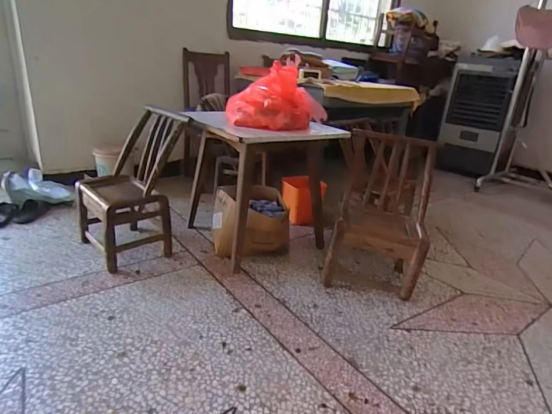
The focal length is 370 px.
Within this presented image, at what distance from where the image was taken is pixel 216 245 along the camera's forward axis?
1.844m

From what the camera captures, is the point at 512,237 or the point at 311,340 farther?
the point at 512,237

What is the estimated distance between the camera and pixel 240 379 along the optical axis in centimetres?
112.2

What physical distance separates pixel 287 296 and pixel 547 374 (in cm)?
94.0

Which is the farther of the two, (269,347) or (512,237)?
(512,237)

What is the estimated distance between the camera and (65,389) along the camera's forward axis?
3.490 ft

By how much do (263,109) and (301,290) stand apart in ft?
2.653

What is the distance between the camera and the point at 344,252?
6.338 feet

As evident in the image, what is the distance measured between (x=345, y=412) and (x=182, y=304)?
72.4 cm

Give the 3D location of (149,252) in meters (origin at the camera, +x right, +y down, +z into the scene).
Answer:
(-0.621, 0.225, 1.818)

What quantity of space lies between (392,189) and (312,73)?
4.170 feet

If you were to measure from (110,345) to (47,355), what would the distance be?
0.629 feet

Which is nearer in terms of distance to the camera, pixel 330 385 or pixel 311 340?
pixel 330 385

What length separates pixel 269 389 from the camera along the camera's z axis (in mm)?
1096

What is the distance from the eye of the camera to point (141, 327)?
4.311 ft

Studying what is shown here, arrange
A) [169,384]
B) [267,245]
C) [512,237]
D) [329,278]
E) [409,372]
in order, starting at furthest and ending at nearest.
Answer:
1. [512,237]
2. [267,245]
3. [329,278]
4. [409,372]
5. [169,384]

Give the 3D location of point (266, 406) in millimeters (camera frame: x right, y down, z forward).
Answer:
(-25, 562, 1042)

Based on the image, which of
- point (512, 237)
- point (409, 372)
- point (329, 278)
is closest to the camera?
point (409, 372)

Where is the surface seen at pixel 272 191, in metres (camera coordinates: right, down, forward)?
(-0.020, -0.080, 1.910)

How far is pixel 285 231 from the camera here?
1820mm

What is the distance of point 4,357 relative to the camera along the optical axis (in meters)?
1.193

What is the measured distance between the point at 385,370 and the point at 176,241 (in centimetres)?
118.8

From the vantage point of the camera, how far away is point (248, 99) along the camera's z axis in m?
1.655
